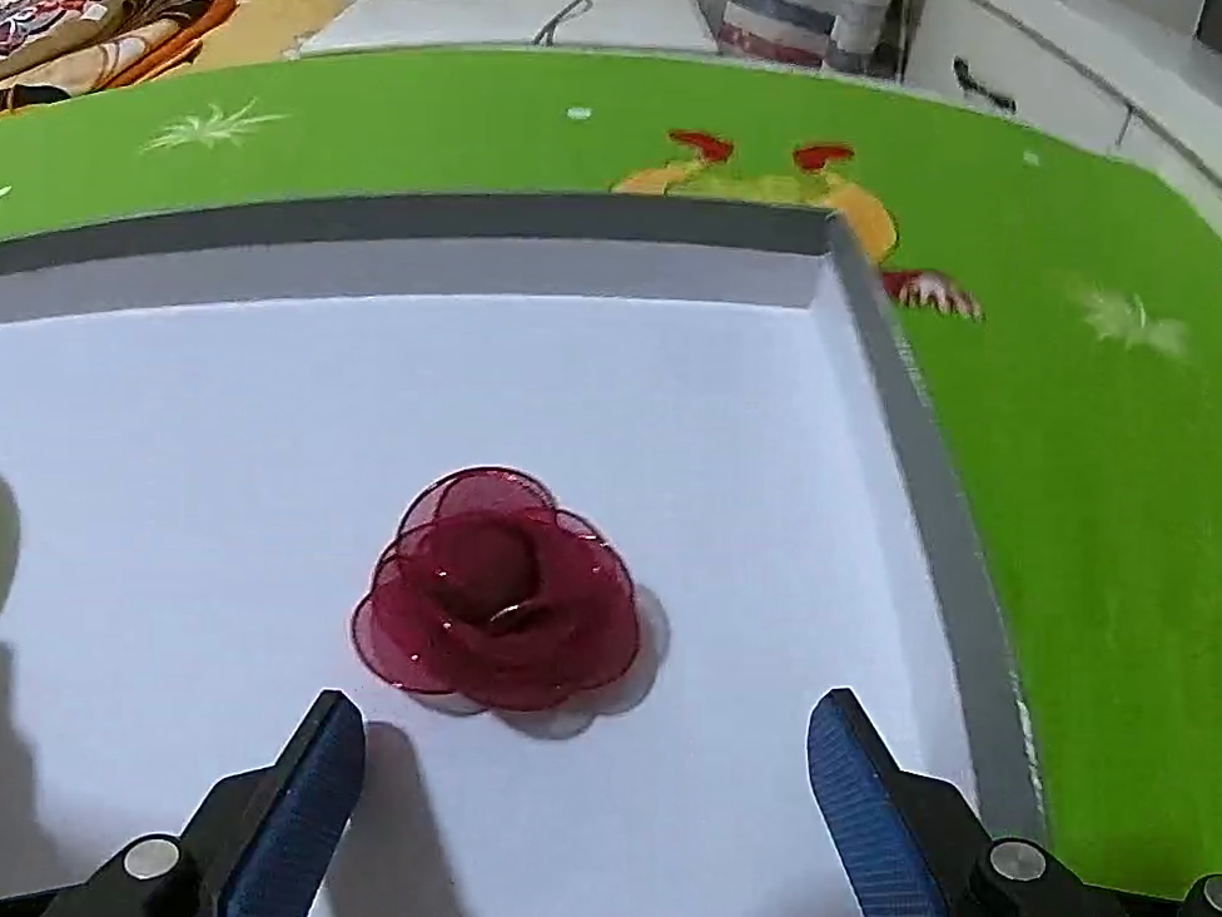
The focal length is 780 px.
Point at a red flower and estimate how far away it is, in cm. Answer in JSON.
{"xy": [502, 599], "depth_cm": 12.7}
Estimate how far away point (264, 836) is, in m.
0.08
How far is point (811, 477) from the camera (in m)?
0.16
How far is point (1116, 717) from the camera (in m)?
0.13
